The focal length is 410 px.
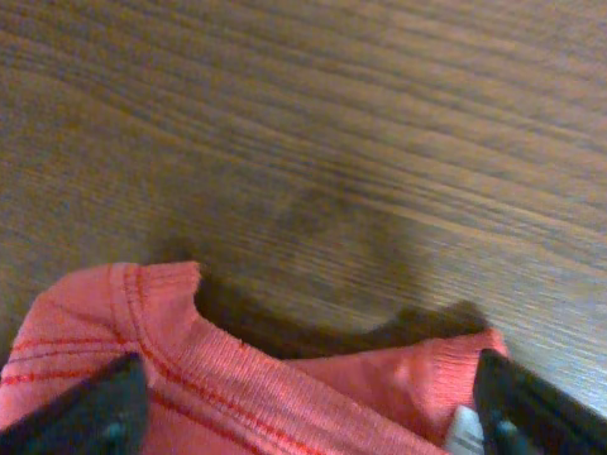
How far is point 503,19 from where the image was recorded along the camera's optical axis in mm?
110

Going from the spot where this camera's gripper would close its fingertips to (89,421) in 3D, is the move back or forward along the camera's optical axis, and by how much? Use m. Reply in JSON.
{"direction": "back", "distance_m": 0.023}

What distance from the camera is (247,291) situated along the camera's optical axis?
0.401 ft

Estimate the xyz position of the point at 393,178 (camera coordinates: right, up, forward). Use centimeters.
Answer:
(2.6, 1.4, 11.6)

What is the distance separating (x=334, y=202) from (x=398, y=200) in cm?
1.8

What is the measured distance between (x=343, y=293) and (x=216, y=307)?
1.50 inches

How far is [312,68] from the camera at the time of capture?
117 millimetres

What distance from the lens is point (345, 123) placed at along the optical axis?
0.382 ft

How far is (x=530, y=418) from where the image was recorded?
7.1 cm

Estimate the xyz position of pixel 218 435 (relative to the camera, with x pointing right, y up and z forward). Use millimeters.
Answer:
(-20, -48, 95)

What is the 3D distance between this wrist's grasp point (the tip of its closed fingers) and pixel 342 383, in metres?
0.017

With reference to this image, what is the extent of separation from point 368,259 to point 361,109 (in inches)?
1.68

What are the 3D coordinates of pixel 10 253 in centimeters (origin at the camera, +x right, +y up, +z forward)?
(-9.2, -0.8, 13.1)

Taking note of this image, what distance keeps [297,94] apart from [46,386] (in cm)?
9.3

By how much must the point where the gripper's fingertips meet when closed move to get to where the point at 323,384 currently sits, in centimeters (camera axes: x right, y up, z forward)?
(0.4, -0.6, 0.8)

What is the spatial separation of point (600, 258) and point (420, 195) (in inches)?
2.04

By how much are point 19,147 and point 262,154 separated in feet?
0.253

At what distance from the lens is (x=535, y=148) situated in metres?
0.110

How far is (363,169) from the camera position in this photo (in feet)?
0.382

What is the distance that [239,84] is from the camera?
120 mm

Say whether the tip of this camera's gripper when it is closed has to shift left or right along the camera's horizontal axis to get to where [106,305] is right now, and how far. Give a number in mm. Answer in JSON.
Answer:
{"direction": "left", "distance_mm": 45}

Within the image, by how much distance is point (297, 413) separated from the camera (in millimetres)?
99
